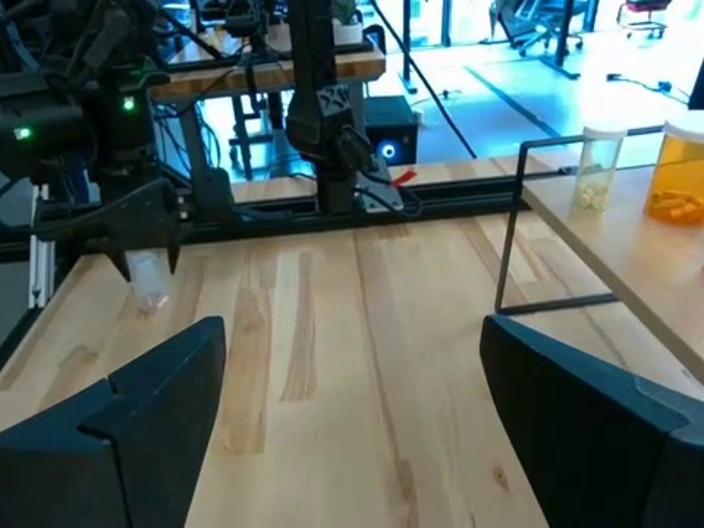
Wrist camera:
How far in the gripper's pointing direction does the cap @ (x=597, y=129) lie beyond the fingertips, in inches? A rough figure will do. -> 9 inches
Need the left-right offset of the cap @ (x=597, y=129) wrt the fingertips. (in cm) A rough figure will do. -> Right: 17 centimeters
